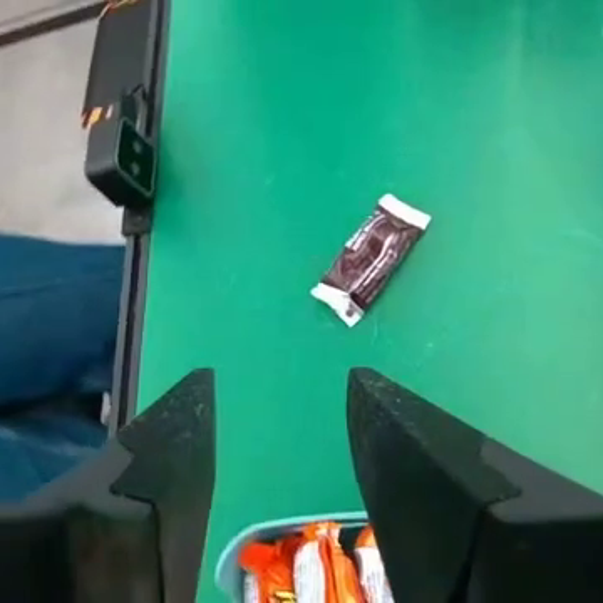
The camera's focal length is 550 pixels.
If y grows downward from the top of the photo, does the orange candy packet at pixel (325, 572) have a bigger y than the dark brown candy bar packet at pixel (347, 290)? Yes
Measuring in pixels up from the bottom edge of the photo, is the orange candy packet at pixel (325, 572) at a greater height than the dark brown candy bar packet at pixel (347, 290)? No
